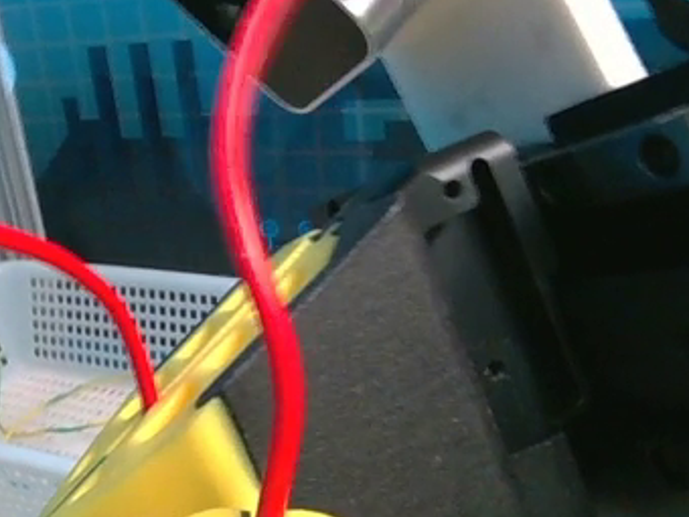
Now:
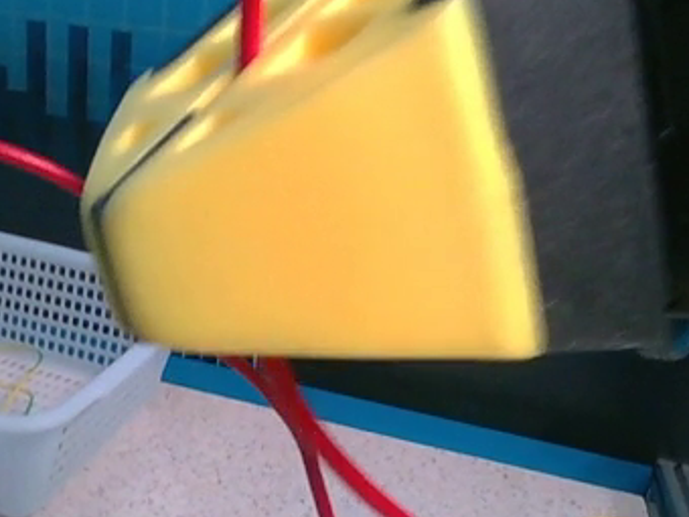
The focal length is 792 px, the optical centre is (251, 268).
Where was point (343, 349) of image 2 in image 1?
moved
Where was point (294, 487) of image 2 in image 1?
hidden
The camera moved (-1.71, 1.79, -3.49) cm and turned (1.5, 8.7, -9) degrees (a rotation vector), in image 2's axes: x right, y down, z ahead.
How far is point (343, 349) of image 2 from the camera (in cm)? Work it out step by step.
In image 1: it moved, so can't triangulate
Estimated depth ≈ 7.2 cm
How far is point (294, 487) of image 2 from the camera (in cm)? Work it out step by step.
In image 1: hidden, so can't triangulate
Estimated depth ≈ 59.2 cm
